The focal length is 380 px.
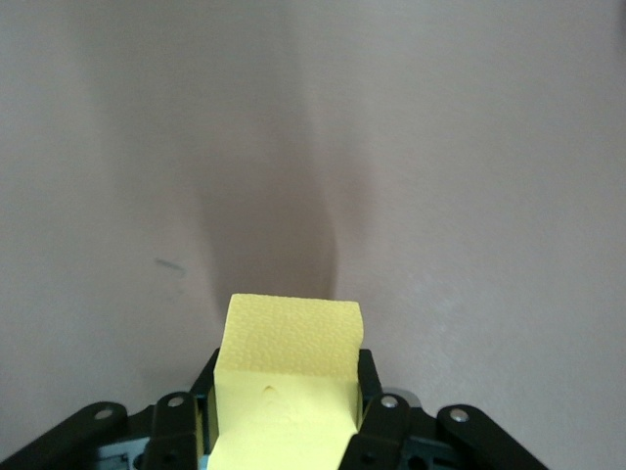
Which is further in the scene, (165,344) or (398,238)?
(165,344)

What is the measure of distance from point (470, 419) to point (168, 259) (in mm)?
185

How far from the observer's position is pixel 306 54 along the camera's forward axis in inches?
7.72

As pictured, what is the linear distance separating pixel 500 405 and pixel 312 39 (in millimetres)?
236

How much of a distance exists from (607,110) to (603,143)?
0.016m

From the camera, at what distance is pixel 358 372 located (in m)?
0.140

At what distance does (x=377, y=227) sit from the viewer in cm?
21.2

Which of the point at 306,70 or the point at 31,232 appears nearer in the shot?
the point at 306,70

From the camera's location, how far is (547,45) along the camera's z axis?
185 mm

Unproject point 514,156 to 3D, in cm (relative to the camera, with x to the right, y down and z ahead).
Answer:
(10.3, -4.3, 19.7)

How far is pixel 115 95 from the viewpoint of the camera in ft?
0.689

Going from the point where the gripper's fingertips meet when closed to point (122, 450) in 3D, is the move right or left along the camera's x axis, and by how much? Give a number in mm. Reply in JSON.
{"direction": "left", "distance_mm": 43}

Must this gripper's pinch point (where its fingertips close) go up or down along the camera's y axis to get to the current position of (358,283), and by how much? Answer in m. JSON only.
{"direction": "up", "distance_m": 0.037}

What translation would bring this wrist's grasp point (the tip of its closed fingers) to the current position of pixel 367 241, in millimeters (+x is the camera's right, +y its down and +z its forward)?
(39, -61, 50)

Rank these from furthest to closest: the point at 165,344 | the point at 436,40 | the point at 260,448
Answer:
the point at 165,344 > the point at 436,40 > the point at 260,448

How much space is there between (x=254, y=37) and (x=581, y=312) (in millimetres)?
234

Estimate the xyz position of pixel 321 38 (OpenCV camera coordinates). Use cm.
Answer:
(0.3, -10.3, 19.4)

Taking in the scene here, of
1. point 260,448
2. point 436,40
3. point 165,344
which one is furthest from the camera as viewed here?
point 165,344

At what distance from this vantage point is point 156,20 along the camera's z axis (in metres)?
0.199

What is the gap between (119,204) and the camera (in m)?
0.224

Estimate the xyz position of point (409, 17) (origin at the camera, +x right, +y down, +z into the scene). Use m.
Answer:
(0.047, -0.111, 0.188)

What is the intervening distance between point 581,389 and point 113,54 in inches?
12.88

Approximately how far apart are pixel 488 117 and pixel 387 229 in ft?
0.253

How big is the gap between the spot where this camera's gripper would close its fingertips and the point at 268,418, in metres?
0.025

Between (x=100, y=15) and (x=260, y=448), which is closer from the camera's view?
(x=260, y=448)

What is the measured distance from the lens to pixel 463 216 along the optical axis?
0.677ft

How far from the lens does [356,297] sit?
0.222 metres
